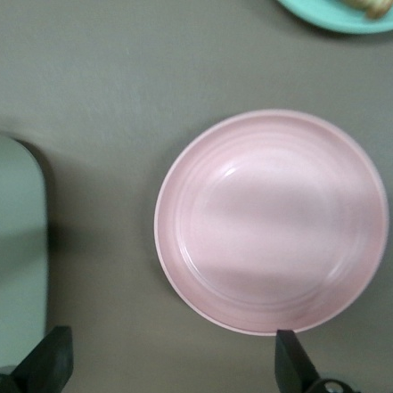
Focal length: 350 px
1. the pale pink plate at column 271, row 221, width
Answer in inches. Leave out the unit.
8.0
